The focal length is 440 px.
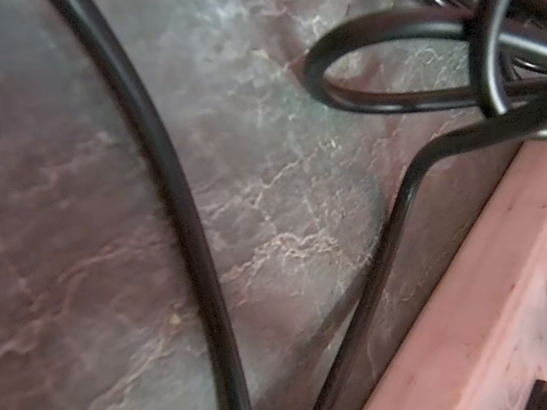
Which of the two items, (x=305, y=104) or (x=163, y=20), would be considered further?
(x=305, y=104)

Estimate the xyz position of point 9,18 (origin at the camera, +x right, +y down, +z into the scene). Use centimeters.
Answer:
(-3.9, -2.5, 7.4)

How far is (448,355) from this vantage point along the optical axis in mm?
110

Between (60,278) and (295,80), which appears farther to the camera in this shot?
(295,80)

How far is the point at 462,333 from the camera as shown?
0.11 metres

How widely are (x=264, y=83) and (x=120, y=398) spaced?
6.8 cm

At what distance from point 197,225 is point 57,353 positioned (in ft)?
0.11

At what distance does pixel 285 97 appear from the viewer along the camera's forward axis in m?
0.11

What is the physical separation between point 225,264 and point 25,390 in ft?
0.14

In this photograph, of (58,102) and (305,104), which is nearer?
(58,102)

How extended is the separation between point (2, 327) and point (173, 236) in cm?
3.1

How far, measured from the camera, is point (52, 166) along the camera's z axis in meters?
0.08

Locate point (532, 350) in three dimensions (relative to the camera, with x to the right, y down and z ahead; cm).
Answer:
(7.9, 4.2, 12.4)

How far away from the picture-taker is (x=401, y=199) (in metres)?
0.13

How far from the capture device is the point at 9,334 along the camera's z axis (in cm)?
7.0

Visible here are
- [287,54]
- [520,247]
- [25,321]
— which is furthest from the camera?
[520,247]

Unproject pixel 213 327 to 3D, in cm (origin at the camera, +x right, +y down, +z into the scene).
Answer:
(-1.2, 2.5, 9.2)

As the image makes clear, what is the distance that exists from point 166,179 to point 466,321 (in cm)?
8.7

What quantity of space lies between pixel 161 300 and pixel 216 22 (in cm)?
5.4

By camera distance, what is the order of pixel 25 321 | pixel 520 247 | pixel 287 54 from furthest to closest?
1. pixel 520 247
2. pixel 287 54
3. pixel 25 321

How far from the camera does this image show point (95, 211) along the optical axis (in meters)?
0.08

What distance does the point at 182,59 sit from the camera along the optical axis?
91 mm

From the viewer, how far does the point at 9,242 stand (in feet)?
0.23
